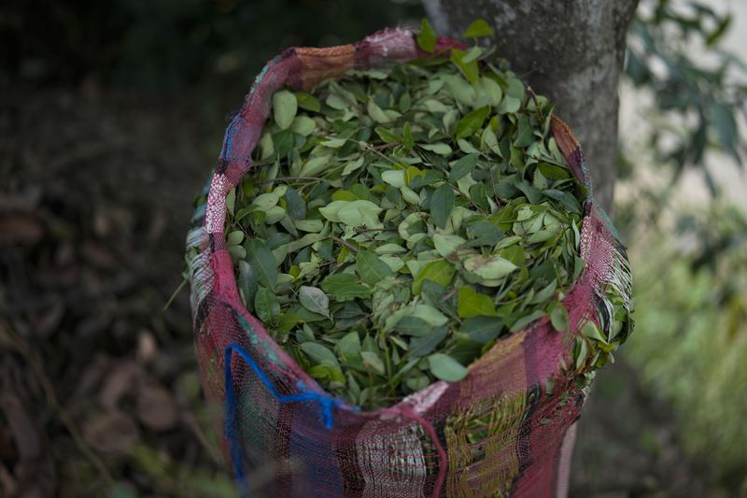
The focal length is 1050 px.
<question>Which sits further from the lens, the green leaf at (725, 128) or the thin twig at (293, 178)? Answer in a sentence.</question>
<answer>Of the thin twig at (293, 178) and the green leaf at (725, 128), the one farther from the camera is the green leaf.</answer>
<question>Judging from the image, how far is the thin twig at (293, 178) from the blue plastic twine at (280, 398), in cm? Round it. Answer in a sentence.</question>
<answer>The distance from the thin twig at (293, 178) to the blue plastic twine at (280, 398) is 28 centimetres.</answer>
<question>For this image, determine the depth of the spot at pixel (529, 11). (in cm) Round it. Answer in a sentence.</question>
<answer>The spot at pixel (529, 11) appears at a camera distance of 131 centimetres.</answer>
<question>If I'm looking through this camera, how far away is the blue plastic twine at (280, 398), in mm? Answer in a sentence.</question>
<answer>Looking through the camera, the blue plastic twine at (280, 398) is about 1086 millimetres away.</answer>
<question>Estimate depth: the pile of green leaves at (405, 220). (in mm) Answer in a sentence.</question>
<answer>From the lens, the pile of green leaves at (405, 220) is about 1182 millimetres away.</answer>
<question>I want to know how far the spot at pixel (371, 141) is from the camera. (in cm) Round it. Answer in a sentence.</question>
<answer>The z-distance from the camera to the spot at pixel (371, 141) is 127 centimetres.</answer>
